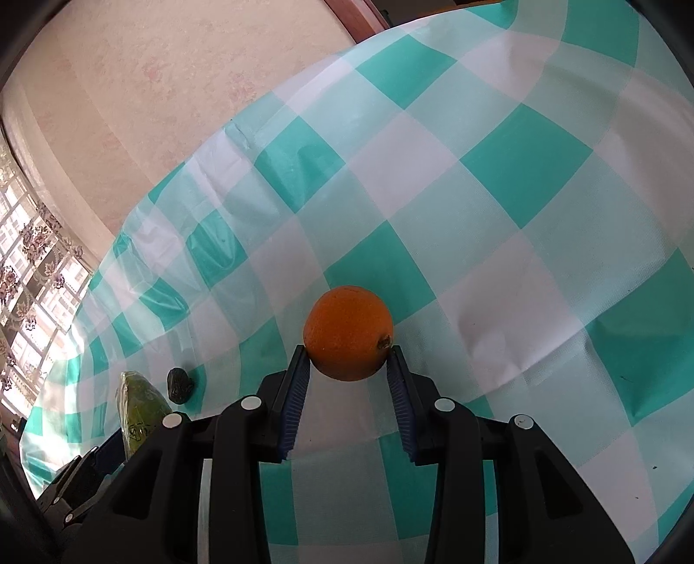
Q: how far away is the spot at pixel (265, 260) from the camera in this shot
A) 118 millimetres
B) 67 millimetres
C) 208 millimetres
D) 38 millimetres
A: C) 208 millimetres
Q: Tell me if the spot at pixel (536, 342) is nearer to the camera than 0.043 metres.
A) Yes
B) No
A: B) No
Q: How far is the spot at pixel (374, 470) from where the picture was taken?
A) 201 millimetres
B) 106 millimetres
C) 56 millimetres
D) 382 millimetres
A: B) 106 millimetres
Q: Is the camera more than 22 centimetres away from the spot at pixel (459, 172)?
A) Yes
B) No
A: B) No
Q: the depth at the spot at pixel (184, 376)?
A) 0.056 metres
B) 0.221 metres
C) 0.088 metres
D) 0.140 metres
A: B) 0.221 metres
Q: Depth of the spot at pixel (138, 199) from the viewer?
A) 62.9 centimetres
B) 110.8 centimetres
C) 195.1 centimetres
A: A) 62.9 centimetres
